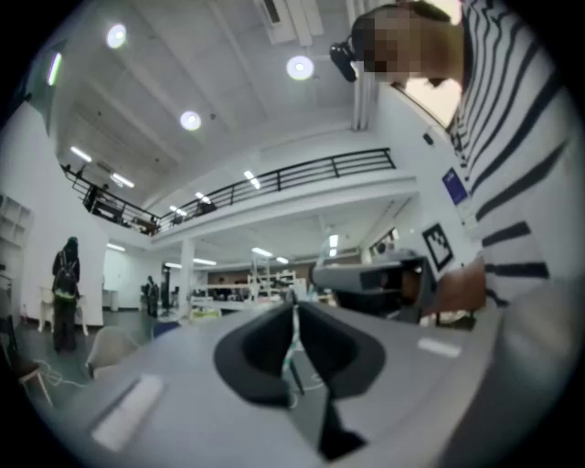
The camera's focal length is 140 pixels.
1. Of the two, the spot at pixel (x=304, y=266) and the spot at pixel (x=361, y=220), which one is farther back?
The spot at pixel (x=304, y=266) is farther.
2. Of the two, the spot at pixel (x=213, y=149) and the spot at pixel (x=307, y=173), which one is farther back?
The spot at pixel (x=213, y=149) is farther.
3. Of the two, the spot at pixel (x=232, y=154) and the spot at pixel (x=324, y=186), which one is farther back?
The spot at pixel (x=232, y=154) is farther.
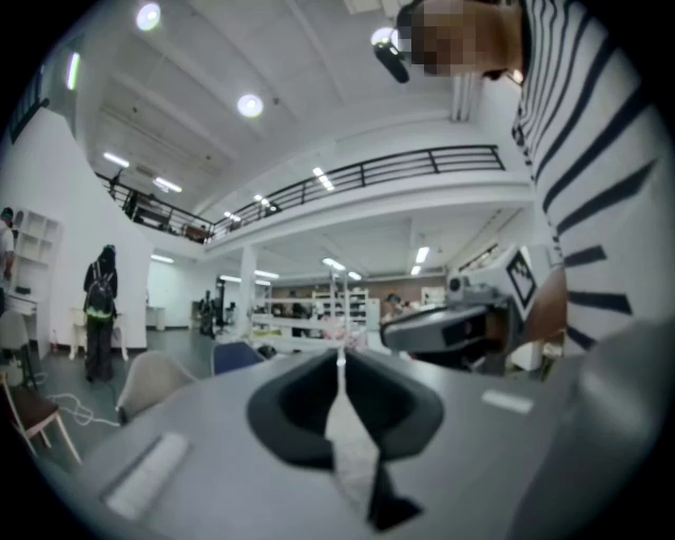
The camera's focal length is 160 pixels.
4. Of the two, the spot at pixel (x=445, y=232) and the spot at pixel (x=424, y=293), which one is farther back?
The spot at pixel (x=424, y=293) is farther.
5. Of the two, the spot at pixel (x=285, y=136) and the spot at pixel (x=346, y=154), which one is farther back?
The spot at pixel (x=285, y=136) is farther.
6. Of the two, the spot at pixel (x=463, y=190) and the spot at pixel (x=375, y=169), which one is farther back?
The spot at pixel (x=375, y=169) is farther.
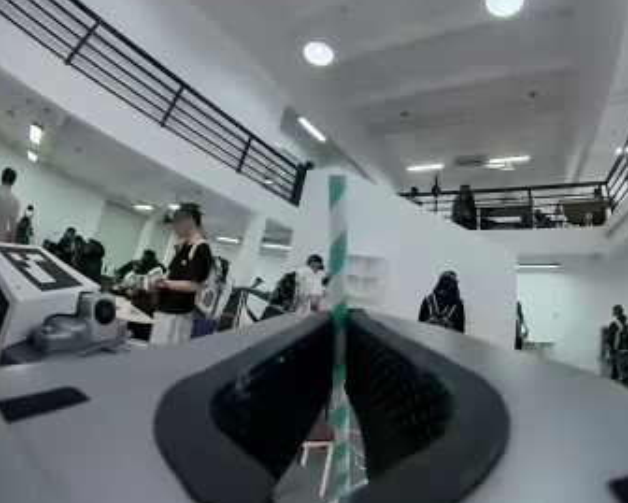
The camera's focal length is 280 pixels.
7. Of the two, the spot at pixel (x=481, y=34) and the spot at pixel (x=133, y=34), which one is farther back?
The spot at pixel (x=481, y=34) is farther.
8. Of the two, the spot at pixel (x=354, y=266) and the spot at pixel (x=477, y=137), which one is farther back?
The spot at pixel (x=477, y=137) is farther.
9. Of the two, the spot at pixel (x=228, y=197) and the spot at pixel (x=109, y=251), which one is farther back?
The spot at pixel (x=109, y=251) is farther.
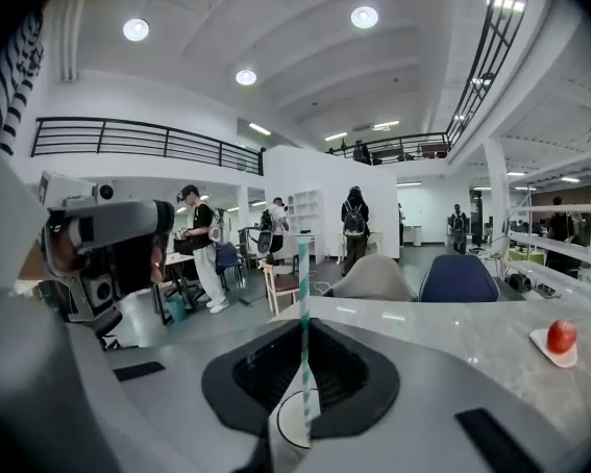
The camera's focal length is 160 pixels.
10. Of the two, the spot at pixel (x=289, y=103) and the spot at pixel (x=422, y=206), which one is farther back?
The spot at pixel (x=289, y=103) is farther.
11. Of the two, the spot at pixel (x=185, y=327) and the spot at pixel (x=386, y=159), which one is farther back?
The spot at pixel (x=386, y=159) is farther.
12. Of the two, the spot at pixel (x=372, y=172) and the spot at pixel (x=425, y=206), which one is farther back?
The spot at pixel (x=425, y=206) is farther.
